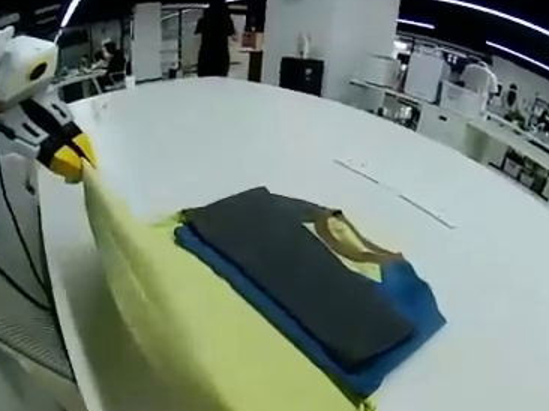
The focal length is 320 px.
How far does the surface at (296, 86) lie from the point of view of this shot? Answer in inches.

110.6 in, roughly.

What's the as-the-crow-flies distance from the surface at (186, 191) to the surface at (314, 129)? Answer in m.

That's roughly 0.506 m.

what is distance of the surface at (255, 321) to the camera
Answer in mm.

Close to 279 mm.

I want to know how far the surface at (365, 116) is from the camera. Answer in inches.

46.8 in.

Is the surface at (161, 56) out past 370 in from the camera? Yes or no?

no

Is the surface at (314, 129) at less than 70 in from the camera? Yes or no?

yes

